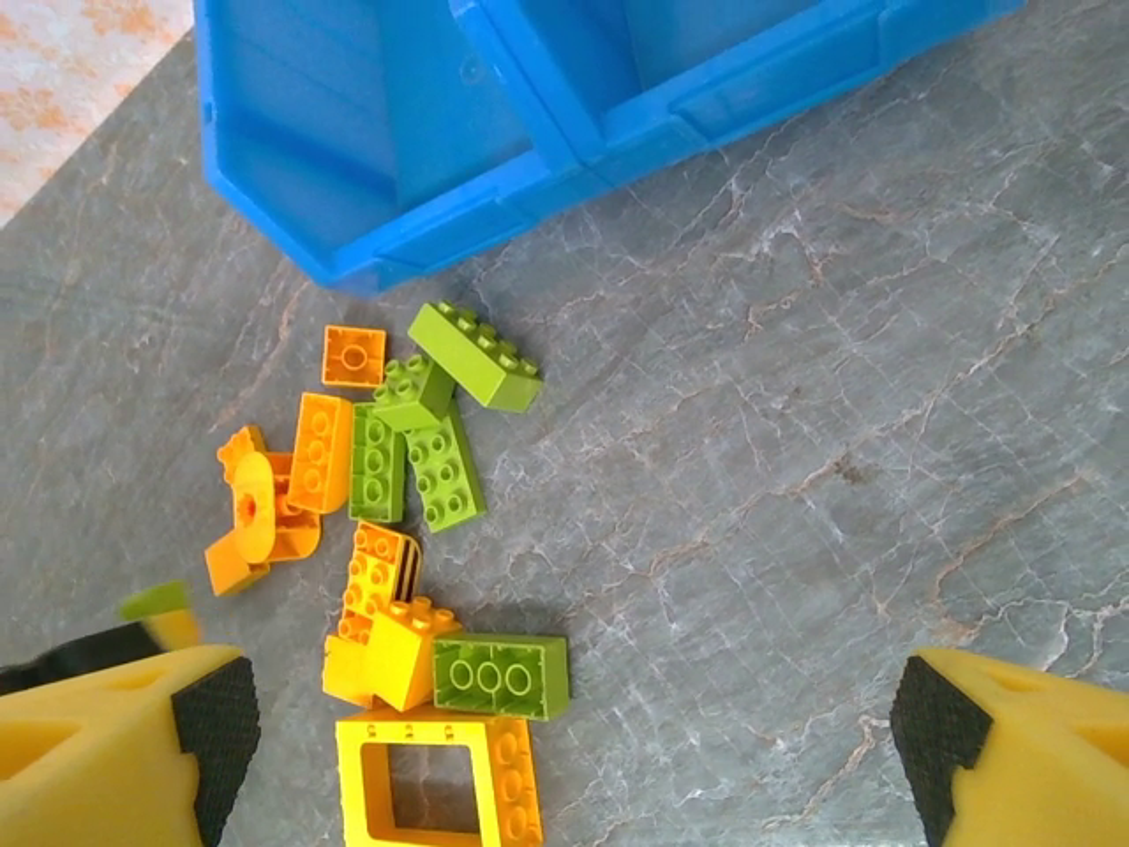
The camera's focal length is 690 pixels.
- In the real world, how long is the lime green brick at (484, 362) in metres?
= 0.069
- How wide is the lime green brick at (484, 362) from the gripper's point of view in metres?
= 0.027
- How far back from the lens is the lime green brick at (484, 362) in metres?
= 0.315
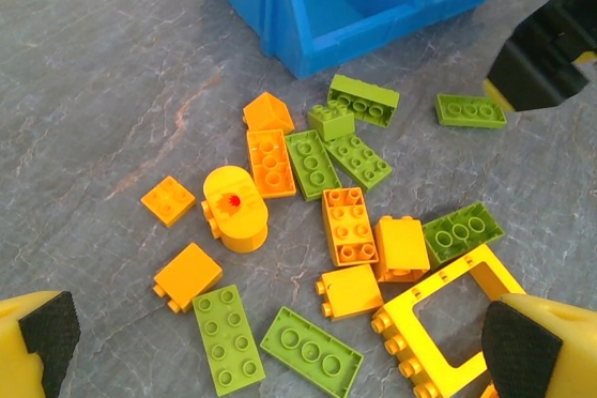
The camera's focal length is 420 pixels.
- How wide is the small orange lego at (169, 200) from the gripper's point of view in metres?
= 0.030
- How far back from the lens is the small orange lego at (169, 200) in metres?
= 0.339
